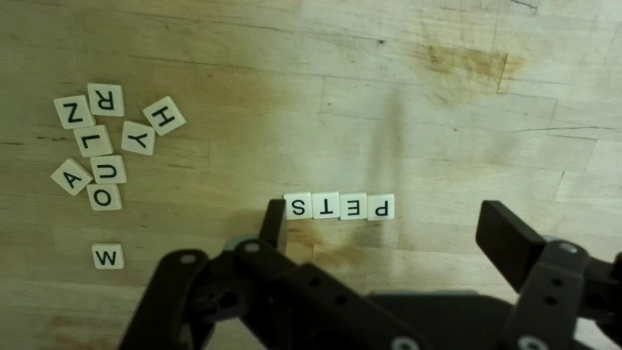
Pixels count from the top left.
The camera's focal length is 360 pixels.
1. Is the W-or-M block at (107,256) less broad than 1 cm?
no
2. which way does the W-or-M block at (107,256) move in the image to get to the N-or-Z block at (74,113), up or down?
up
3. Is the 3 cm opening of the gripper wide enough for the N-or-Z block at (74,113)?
yes
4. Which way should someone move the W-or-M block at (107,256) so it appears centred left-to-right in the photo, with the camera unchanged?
right
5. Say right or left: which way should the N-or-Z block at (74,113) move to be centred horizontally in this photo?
right
